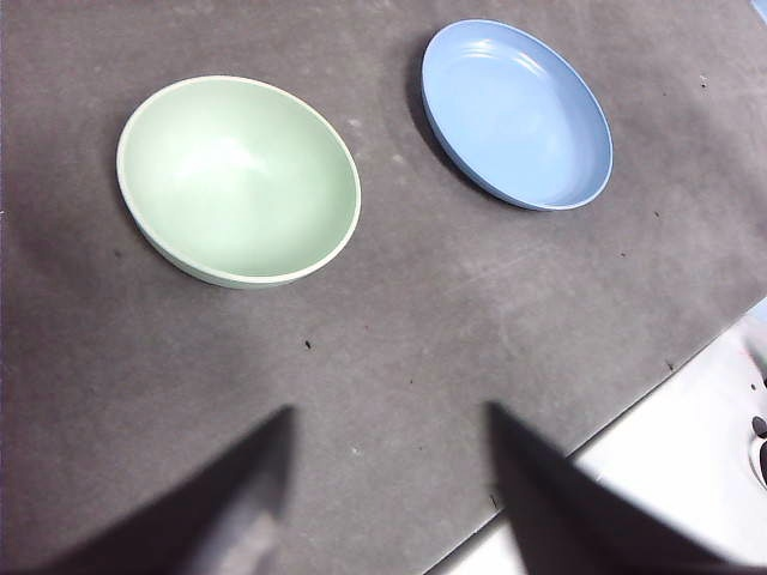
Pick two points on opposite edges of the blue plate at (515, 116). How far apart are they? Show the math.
Actual size ~ 20.0 cm
Edge pixels: (434, 36), (595, 197)
Apparent size = sqrt((595 - 434)**2 + (197 - 36)**2) = 228 px
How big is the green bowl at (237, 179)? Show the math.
Actual size ~ 13.3 cm
Edge pixels: (152, 95), (322, 265)
Apparent size = sqrt((322 - 152)**2 + (265 - 95)**2) = 240 px
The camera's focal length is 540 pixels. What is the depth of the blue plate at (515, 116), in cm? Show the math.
Distance = focal length * actual size / apparent size = 540 * 20.0 / 228 = 47.4 cm
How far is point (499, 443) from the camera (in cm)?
10.8
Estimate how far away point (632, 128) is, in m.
0.587
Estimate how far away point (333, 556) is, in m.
0.308
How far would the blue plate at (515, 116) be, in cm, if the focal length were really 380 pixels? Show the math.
Distance = focal length * actual size / apparent size = 380 * 20.0 / 228 = 33.3 cm
